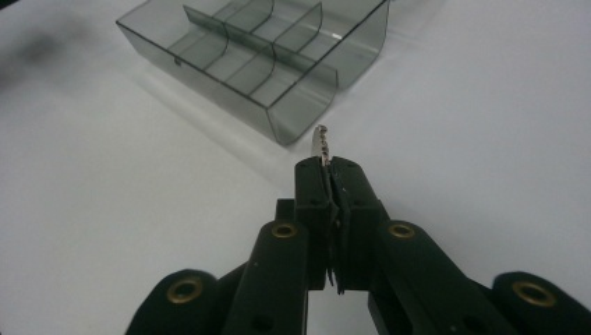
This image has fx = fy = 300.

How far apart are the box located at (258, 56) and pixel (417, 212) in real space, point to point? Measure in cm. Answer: 18.0
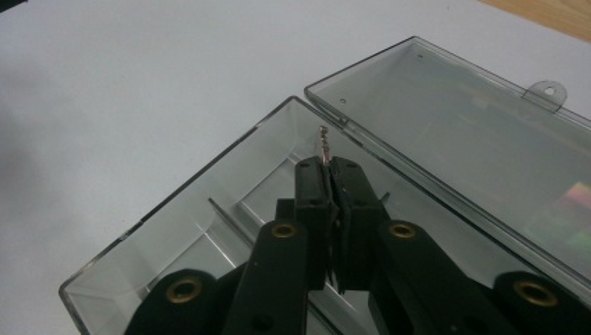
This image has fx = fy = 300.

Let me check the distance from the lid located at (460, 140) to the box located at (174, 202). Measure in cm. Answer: 16.0
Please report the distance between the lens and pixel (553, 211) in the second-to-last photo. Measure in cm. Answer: 15.7
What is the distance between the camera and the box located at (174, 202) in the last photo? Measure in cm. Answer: 12.5
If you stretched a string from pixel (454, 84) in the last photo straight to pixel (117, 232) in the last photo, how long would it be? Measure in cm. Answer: 22.5
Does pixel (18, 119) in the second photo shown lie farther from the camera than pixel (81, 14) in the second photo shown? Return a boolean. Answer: false
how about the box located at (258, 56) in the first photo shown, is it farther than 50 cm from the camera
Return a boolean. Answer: false
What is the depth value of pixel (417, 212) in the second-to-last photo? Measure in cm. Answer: 16.8
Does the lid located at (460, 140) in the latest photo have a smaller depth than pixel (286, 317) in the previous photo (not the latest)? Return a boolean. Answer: false
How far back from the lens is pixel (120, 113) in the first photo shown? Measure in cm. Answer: 25.3
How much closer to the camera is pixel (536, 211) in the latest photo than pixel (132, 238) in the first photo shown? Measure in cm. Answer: 3.4
